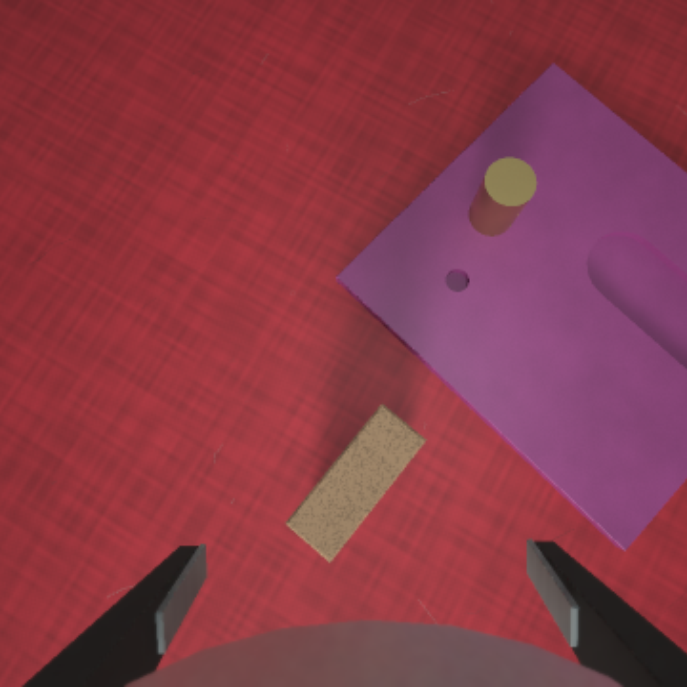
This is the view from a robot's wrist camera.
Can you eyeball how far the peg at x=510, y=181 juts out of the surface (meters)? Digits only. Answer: 0.035
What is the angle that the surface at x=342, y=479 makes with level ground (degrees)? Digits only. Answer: 0
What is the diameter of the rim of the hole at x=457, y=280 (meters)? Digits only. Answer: 0.012
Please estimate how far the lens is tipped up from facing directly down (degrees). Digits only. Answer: 9
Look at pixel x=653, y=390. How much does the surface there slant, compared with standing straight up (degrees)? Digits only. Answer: 90
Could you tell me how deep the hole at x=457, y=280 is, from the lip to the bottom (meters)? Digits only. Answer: 0.005
